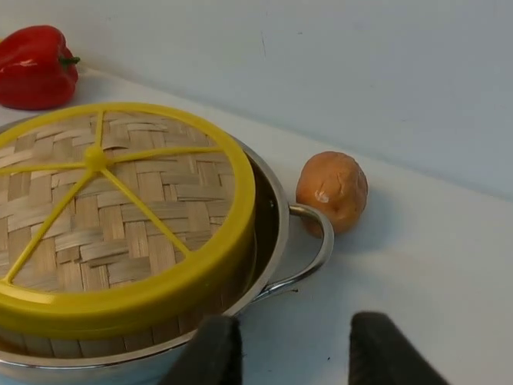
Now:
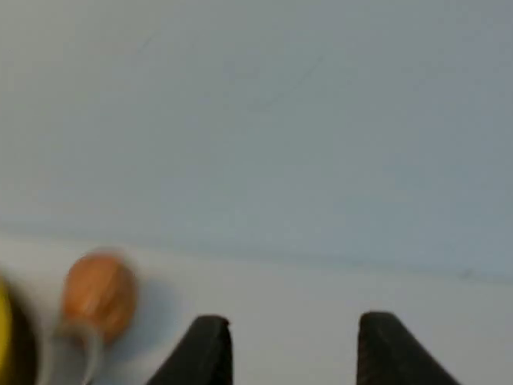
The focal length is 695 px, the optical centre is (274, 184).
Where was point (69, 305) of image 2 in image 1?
[304, 192]
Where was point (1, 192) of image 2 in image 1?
[255, 77]
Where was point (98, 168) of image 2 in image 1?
[350, 70]
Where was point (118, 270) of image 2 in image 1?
[355, 169]
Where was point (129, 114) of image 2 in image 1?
[394, 20]
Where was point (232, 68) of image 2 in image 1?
out of view
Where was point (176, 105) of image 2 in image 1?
[444, 17]
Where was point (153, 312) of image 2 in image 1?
[376, 218]
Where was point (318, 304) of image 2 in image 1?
out of view
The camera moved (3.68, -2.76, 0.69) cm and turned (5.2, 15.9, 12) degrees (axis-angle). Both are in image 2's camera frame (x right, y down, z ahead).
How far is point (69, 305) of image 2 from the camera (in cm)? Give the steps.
Same point in image 1: (304, 192)
Lens distortion: small
With the camera's turn undone = (304, 192) rotated by (-5.2, -15.9, -12) degrees = (117, 270)
Disparity in x = 117 - 69 = 48 px
Pixels from centre = 117 - 274 = -157 px
Depth = (focal length * move right - pixels from centre * move ahead) / disparity = (695 * 3.68 - (-157) * 0.69) / 48 = (2557.6 - (-108.33)) / 48 = 2665.93 / 48 = 55.5 cm
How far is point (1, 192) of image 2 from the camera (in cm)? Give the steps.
Same point in image 1: (255, 77)
Lens distortion: small
With the camera's turn undone = (255, 77) rotated by (-5.2, -15.9, -12) degrees = (41, 164)
Disparity in x = 41 - 1 = 40 px
Pixels from centre = 41 - 274 = -233 px
Depth = (focal length * move right - pixels from centre * move ahead) / disparity = (695 * 3.68 - (-233) * 0.69) / 40 = (2557.6 - (-160.77)) / 40 = 2718.37 / 40 = 68.0 cm
